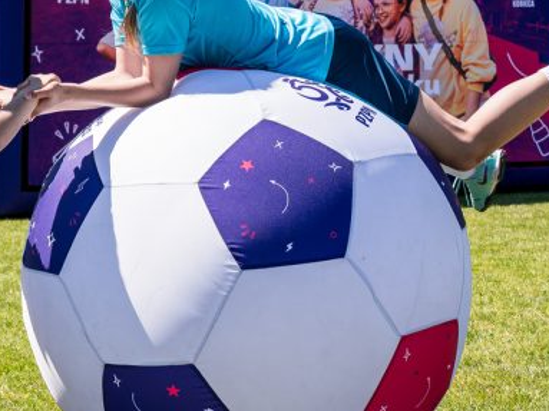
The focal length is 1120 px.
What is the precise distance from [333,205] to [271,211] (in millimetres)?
202

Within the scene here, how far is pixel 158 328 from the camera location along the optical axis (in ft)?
11.3

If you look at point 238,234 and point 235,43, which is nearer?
point 238,234

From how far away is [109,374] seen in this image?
3.57 metres

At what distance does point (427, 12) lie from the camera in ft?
39.2

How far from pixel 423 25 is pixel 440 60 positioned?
0.43 meters

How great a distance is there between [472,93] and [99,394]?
905cm

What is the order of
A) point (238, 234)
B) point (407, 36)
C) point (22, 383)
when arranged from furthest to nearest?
point (407, 36) → point (22, 383) → point (238, 234)

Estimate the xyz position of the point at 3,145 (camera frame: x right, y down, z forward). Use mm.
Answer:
(-856, -190, 3500)

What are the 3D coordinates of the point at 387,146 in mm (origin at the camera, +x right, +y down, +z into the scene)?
(382, -199, 3782)

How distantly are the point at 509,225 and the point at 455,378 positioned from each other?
17.2 ft

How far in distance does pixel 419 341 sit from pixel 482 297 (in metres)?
3.56

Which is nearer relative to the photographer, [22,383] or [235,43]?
[235,43]

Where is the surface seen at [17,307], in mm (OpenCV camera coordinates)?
(-1629, 646, 7056)

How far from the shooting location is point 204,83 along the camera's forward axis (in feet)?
12.7

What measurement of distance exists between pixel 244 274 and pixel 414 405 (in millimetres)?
816

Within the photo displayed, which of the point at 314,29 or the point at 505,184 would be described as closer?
the point at 314,29

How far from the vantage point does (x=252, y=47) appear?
4094mm

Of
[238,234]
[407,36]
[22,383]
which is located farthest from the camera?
[407,36]

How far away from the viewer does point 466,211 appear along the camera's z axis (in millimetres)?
11534

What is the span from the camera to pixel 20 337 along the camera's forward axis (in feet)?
20.5

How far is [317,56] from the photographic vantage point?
13.8 feet

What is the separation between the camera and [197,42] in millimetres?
4016
